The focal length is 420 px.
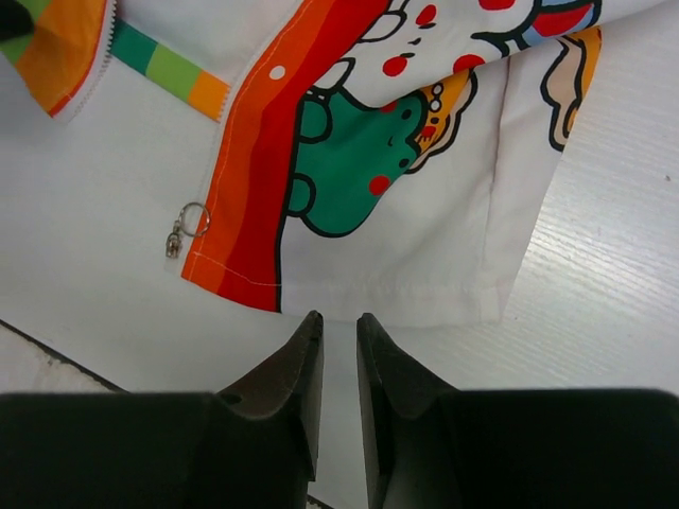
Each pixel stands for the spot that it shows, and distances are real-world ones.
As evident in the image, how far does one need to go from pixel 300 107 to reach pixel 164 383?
0.19m

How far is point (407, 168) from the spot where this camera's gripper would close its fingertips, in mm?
93

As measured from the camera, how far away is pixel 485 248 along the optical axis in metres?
0.22

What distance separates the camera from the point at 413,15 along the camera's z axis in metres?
0.19

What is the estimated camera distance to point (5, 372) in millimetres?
287

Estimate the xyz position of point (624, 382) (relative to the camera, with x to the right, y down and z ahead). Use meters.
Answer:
(0.143, 0.064, 0.211)

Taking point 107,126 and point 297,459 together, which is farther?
point 107,126

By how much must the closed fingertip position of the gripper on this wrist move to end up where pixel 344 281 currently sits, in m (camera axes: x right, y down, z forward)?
(0.002, -0.010, 0.082)

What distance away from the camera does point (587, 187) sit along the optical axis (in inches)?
8.25

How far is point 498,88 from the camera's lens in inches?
7.93

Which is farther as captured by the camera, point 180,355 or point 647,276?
point 180,355

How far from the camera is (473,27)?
0.550ft

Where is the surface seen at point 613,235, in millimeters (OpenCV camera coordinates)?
(136, -11, 210)

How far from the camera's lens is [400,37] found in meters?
0.18

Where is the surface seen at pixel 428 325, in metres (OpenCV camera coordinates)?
(0.046, 0.037, 0.228)

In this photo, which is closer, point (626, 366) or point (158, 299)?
point (626, 366)

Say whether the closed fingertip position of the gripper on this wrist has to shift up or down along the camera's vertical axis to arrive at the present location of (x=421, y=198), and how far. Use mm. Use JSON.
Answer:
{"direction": "up", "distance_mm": 54}

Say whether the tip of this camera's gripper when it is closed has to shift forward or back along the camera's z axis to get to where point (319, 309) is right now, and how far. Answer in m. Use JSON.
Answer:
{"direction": "forward", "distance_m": 0.088}

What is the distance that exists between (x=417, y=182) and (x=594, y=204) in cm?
9.0

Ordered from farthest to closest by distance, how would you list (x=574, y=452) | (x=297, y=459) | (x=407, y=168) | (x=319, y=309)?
(x=319, y=309)
(x=407, y=168)
(x=297, y=459)
(x=574, y=452)

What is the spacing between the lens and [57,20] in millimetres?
254

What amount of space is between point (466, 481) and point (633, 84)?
239 millimetres

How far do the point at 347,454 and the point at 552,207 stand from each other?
178 millimetres

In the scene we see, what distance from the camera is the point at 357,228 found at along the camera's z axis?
220mm

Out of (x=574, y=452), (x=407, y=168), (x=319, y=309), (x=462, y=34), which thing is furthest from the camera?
(x=319, y=309)

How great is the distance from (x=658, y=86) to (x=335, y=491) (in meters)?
0.28

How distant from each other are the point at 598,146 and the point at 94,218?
0.30 m
